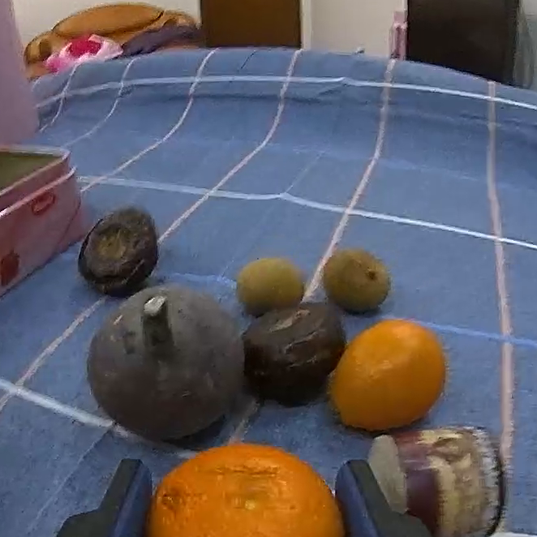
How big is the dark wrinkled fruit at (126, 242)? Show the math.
True size ~ 4.2 cm
Endpoints: (96, 289), (146, 213)
Apparent size = sqrt((146 - 96)**2 + (289 - 213)**2) = 91 px
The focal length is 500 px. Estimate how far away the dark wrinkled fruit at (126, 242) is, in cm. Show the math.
Depth = focal length * true size / apparent size = 500 * 4.2 / 91 = 23.1 cm
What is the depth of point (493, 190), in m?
0.306
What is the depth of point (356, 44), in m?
2.810
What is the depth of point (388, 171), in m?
0.326
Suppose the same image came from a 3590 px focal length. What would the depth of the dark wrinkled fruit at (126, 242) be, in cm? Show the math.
Depth = focal length * true size / apparent size = 3590 * 4.2 / 91 = 165.7 cm
